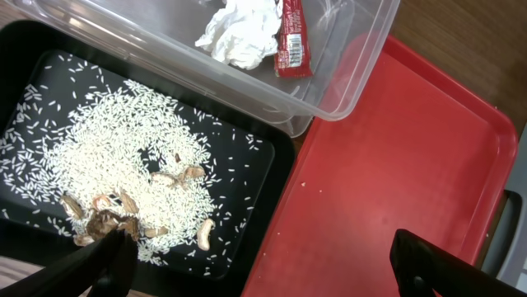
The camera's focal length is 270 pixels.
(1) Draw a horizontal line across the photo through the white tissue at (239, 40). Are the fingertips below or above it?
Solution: below
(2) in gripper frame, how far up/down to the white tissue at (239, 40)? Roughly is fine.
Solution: 2in up
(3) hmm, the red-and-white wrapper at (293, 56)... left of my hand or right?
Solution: right
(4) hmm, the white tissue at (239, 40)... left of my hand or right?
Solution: left
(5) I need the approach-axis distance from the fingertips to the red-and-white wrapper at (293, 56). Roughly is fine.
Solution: approx. 9in
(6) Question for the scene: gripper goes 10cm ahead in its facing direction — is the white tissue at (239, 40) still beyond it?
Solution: yes
